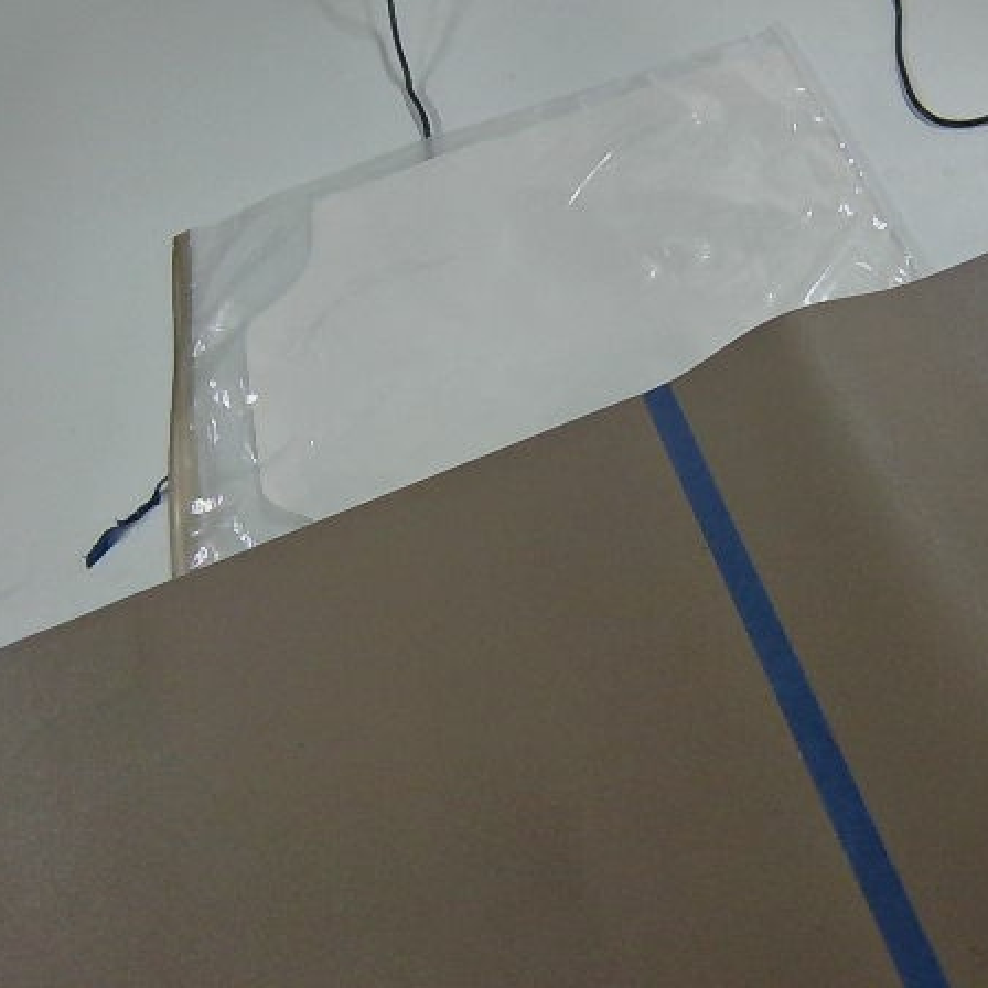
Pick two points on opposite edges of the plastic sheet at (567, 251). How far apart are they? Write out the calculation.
Actual size ≈ 37.6 cm
Opposite edges: (175, 406), (846, 141)
Apparent size = √((846 − 175)² + (406 − 141)²) = 721 px
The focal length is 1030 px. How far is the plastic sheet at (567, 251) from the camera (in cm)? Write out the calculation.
Depth = focal length × actual size / apparent size = 1030 × 37.6 / 721 = 53.7 cm
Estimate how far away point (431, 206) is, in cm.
57.1
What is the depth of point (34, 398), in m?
0.558
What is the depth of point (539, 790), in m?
0.293
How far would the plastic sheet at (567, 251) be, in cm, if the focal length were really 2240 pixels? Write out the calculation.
Depth = focal length × actual size / apparent size = 2240 × 37.6 / 721 = 116.8 cm
